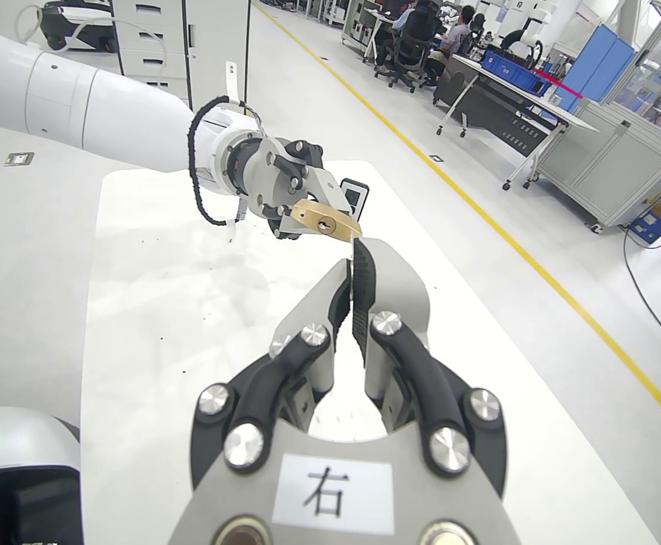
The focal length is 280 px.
Point <626, 194> is at a depth of 210 cm.
Measured in 3D, the distance from point <403, 86> to point <588, 190> is 282 cm.
Between point <403, 86> and point <107, 203>, the one closer to the camera is point <107, 203>.
